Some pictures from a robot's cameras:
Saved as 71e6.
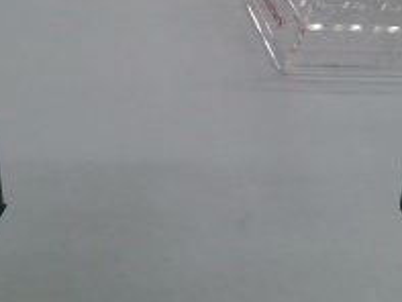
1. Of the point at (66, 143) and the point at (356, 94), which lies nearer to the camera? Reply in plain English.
the point at (66, 143)
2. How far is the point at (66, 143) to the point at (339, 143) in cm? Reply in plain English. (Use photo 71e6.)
About 13.0 cm apart.
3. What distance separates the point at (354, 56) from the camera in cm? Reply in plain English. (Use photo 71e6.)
It's about 26.6 cm away.
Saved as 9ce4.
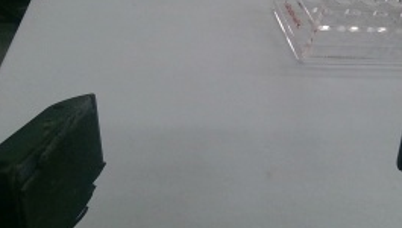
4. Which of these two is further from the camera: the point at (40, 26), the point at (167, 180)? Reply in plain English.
That would be the point at (40, 26).
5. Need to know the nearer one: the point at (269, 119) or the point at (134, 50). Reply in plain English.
The closer one is the point at (269, 119).
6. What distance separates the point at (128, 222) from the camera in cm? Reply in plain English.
Around 15.0 cm.
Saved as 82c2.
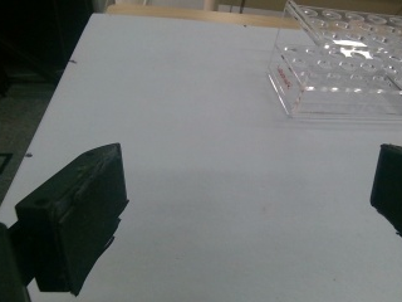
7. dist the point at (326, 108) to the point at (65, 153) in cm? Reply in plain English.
Looks like 22.6 cm.
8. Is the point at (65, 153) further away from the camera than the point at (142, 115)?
no
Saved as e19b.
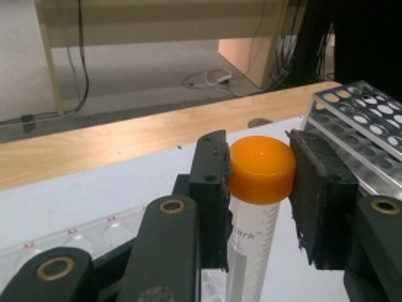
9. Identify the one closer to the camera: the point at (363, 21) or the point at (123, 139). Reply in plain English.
The point at (123, 139).
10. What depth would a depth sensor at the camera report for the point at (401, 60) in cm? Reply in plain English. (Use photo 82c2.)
The camera is 21.6 cm from the point at (401, 60).
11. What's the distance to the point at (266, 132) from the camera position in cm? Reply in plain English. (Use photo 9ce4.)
I'd say 19.5 cm.
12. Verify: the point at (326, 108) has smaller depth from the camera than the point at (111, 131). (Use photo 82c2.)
no
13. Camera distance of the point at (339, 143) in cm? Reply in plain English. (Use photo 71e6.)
Estimated at 22.4 cm.
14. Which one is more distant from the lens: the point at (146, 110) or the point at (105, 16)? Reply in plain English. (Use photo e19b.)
My answer is the point at (146, 110).
